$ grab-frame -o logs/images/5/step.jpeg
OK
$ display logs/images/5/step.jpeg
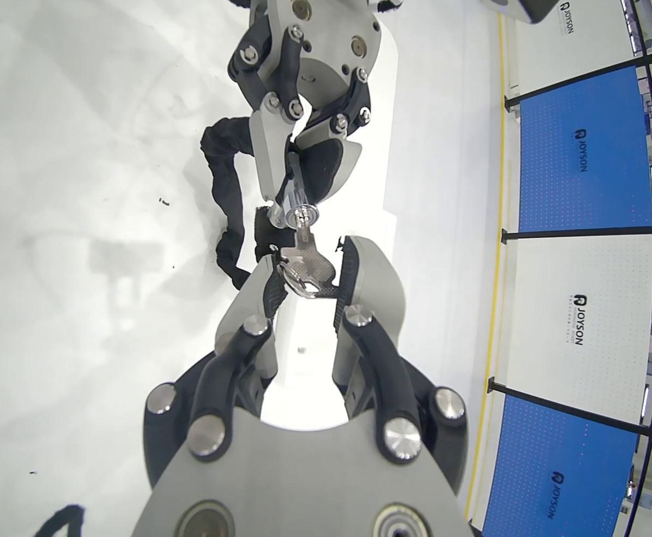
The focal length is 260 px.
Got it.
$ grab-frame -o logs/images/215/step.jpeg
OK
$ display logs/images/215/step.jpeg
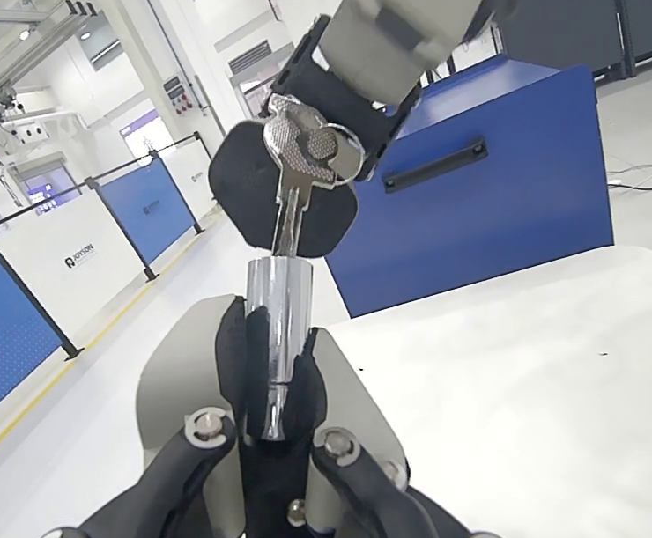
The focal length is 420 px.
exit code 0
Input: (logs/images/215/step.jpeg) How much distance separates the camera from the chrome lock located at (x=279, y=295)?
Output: The depth is 4.6 inches.
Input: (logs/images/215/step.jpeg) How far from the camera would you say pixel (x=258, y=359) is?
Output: It's roughly 4.4 inches from the lens.
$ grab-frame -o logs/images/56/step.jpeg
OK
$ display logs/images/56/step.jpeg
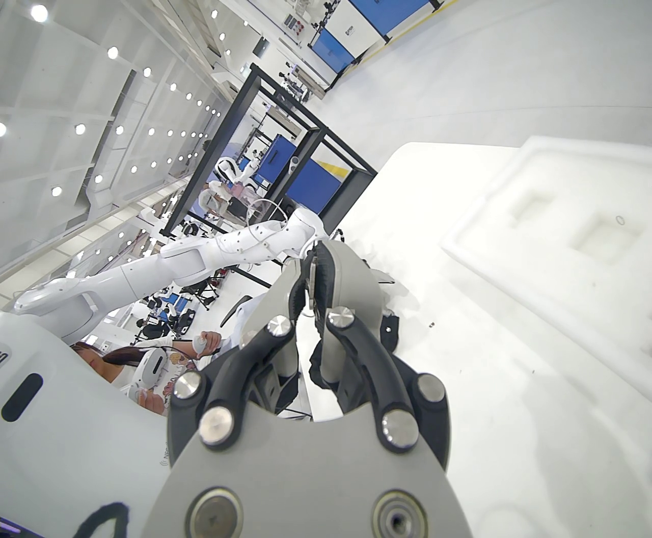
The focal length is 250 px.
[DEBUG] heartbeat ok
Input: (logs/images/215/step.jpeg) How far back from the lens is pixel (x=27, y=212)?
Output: It's 132.5 inches away.
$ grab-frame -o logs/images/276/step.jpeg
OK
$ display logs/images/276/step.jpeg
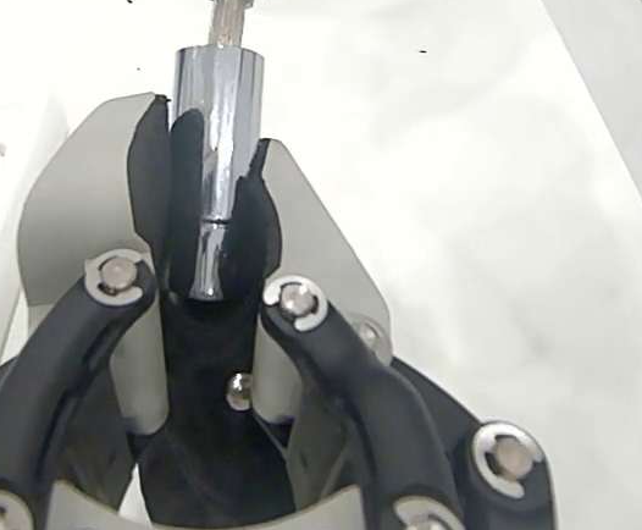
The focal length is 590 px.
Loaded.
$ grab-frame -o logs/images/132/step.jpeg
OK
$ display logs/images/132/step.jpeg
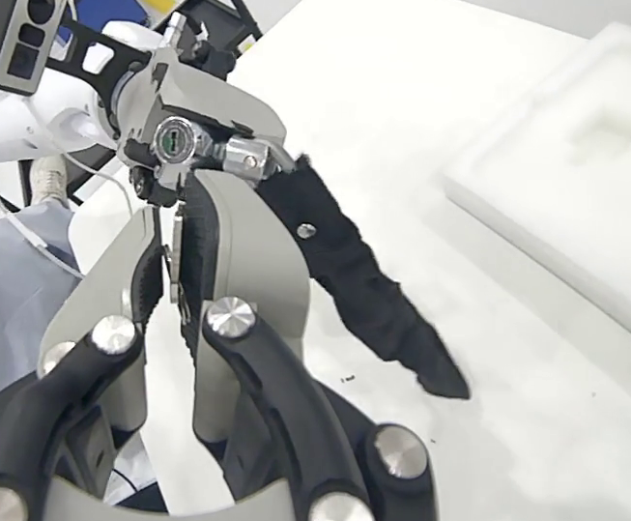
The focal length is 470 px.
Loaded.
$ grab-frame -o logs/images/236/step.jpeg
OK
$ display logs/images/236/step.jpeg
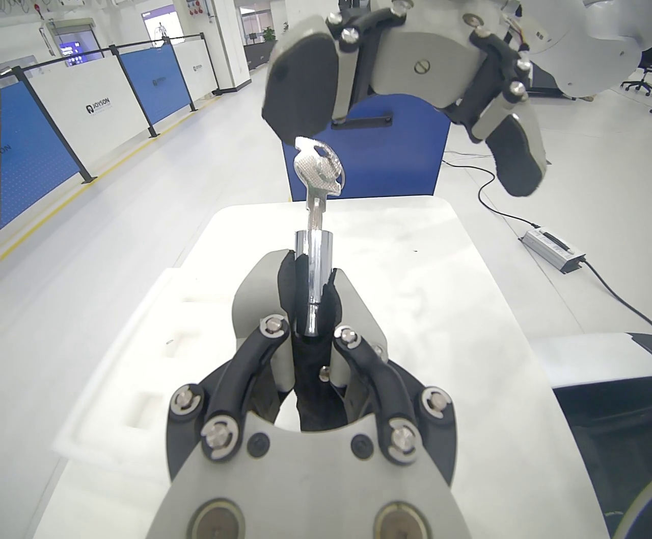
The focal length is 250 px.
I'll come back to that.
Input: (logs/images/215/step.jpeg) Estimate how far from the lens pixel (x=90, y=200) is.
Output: The depth is 157.4 inches.
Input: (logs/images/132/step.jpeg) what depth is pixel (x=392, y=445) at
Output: 3.1 inches from the camera.
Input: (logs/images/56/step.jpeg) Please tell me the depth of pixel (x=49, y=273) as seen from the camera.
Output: The depth is 149.4 inches.
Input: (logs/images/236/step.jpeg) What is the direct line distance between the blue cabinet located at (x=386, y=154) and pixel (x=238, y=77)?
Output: They're about 251.6 inches apart.
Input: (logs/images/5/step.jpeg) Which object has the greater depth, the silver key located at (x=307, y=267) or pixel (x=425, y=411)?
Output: My answer is the silver key located at (x=307, y=267).
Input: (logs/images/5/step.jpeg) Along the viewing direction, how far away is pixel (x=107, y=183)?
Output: Depth: 10.2 inches.
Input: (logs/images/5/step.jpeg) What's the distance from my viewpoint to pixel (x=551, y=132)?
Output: It's 92.9 inches away.
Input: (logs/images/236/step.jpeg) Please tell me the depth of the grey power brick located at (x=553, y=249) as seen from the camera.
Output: Close to 44.7 inches.
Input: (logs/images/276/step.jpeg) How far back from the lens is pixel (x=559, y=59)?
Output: About 18.5 inches from the camera.
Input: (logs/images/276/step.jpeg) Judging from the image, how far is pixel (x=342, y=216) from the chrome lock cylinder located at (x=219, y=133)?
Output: I'd say 10.7 inches.
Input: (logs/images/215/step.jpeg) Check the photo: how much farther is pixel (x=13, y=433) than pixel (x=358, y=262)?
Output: It's 63.8 inches farther away.
